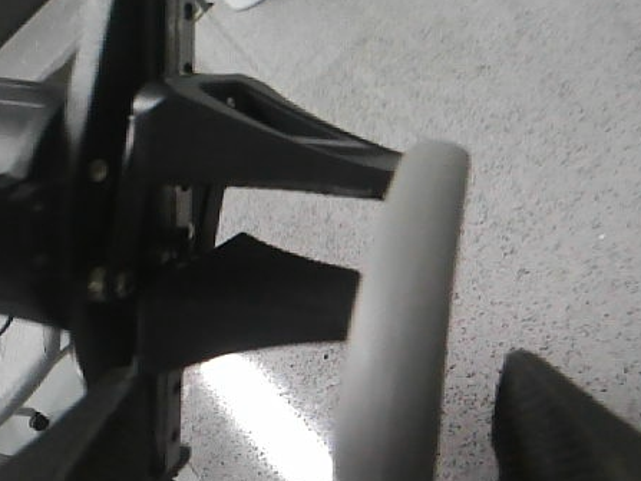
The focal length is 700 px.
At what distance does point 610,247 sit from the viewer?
40.6cm

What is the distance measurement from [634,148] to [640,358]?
5.93 inches

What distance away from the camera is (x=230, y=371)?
1.748 ft

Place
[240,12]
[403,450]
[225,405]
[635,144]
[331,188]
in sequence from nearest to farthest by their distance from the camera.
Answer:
[403,450] → [331,188] → [635,144] → [225,405] → [240,12]

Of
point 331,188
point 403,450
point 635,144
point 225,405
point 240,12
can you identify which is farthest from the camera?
point 240,12

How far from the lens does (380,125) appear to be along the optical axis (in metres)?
0.627

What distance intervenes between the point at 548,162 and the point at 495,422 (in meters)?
0.390

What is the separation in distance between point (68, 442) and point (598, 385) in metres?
0.323

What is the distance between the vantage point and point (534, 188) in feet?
1.542

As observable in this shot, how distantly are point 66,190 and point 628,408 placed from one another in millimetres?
288

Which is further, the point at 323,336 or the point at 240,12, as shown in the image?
the point at 240,12

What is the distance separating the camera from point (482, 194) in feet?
1.621

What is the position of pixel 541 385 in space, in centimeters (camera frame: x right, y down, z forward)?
(3.1, 2.0, 10.0)

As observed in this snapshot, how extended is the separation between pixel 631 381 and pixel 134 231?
0.274 metres

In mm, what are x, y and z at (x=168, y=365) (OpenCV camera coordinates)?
(-40, 33, 186)

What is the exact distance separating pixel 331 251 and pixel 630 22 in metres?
0.281

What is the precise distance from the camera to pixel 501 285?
434 millimetres

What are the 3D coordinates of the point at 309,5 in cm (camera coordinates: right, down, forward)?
(-1.5, -30.8, 91.4)

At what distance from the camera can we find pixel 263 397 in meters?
0.494

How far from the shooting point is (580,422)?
0.293 ft

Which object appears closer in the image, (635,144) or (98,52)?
(98,52)

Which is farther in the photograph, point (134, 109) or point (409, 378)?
point (134, 109)

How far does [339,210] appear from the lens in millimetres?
579
